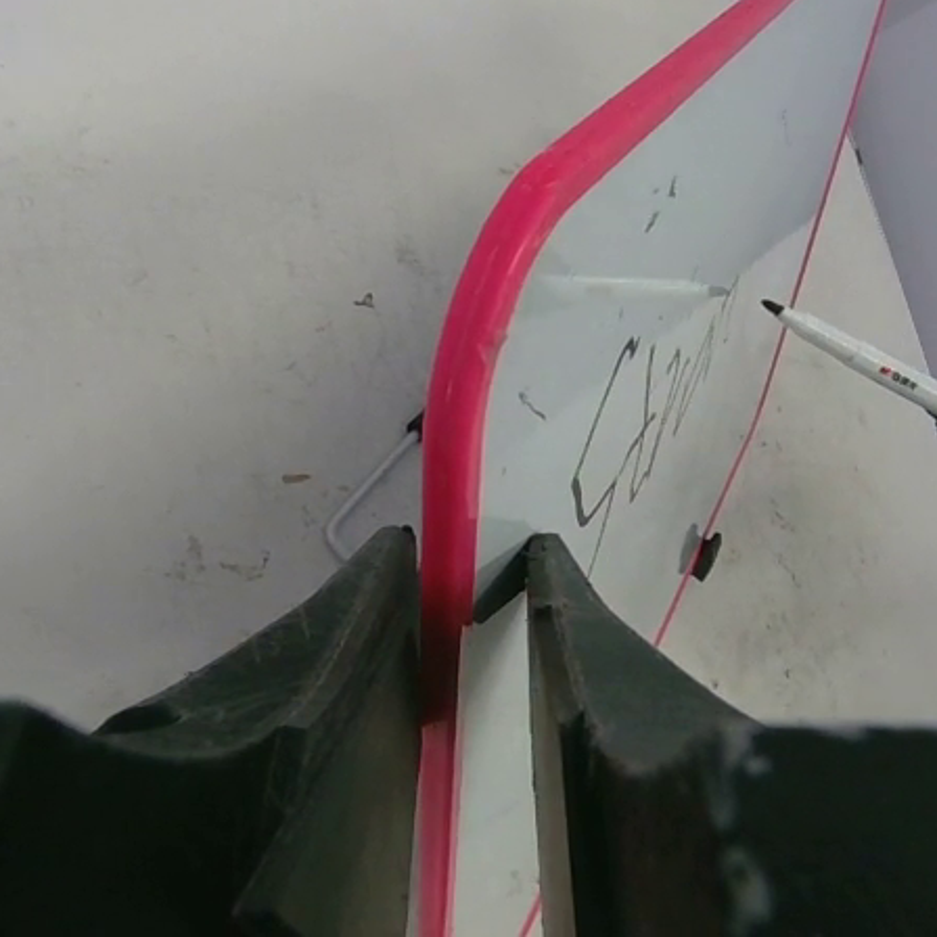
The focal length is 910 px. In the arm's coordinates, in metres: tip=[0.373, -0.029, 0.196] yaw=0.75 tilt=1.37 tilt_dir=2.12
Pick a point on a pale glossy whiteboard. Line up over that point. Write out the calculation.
Pale glossy whiteboard: pixel (601, 371)
Going straight down, the gripper lands at: (67, 676)
Error right in the picture ≈ 0.016 m
Error up in the picture ≈ 0.033 m
Picture right, in the arm's axes = (cos(yaw), sin(yaw)) = (cos(0.75), sin(0.75)) = (0.732, 0.682)
Picture up, in the arm's axes = (-sin(yaw), cos(yaw)) = (-0.682, 0.732)
Move = error right · picture right + error up · picture up = 0.016 · (0.732, 0.682) + 0.033 · (-0.682, 0.732) = (-0.011, 0.035) m
Goal = tip + move = (0.373, -0.029) + (-0.011, 0.035) = (0.362, 0.006) m
Length of the move = √((-0.011)² + 0.035²) = 0.037 m
Lined up to begin with (within 0.02 m)? 0.037 ≥ 0.02, so no
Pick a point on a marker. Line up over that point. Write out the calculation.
Marker: pixel (873, 362)
Going straight down, the gripper lands at: (67, 676)
Error right in the picture ≈ 0.178 m
Error up in the picture ≈ 0.103 m
Picture right, in the arm's axes = (cos(yaw), sin(yaw)) = (cos(0.75), sin(0.75)) = (0.732, 0.682)
Picture up, in the arm's axes = (-sin(yaw), cos(yaw)) = (-0.682, 0.732)
Move = error right · picture right + error up · picture up = 0.178 · (0.732, 0.682) + 0.103 · (-0.682, 0.732) = (0.060, 0.197) m
Goal = tip + move = (0.373, -0.029) + (0.060, 0.197) = (0.433, 0.168) m
Length of the move = √(0.060² + 0.197²) = 0.206 m
Lined up to begin with (within 0.02 m)? 0.206 ≥ 0.02, so no
